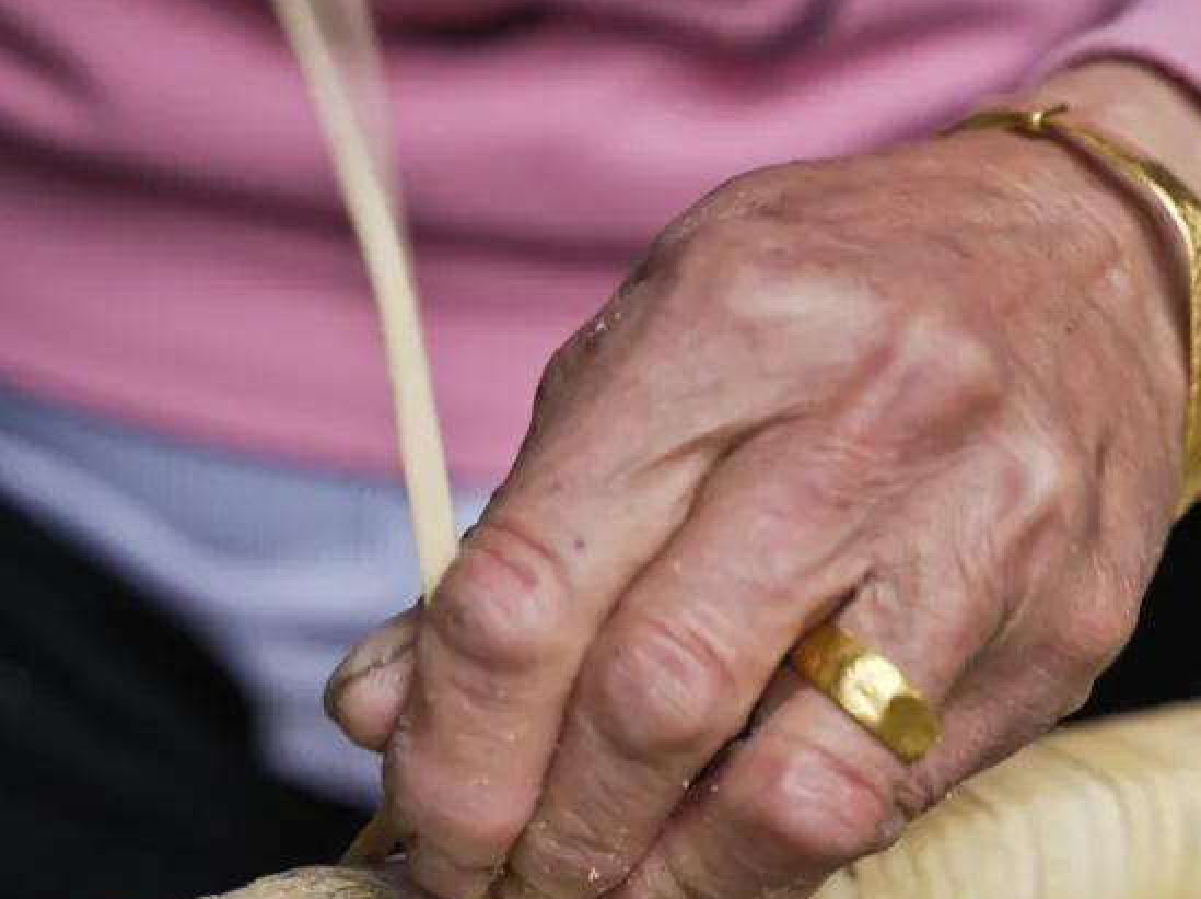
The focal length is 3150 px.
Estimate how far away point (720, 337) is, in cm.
43.4
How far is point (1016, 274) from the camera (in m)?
0.464
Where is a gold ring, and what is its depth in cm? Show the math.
Pixel: (867, 690)
Opposite edges: (803, 637), (935, 746)
Size in the image = √((935 − 803)² + (746 − 637)²) = 171 px
Physical size ≈ 2.4 cm
Depth = focal length × physical size / size in the image = 3150 × 2.4 / 171 = 44.2 cm
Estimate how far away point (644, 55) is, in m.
0.533
